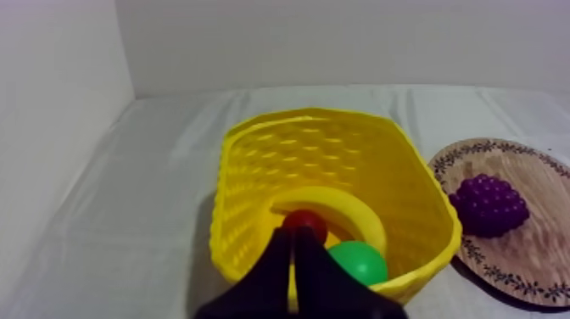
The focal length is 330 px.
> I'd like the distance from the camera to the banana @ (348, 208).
35.2 cm
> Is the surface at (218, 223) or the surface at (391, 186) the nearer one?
The surface at (218, 223)
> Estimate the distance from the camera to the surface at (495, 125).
51.6 cm
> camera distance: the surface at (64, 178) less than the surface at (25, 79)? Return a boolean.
False
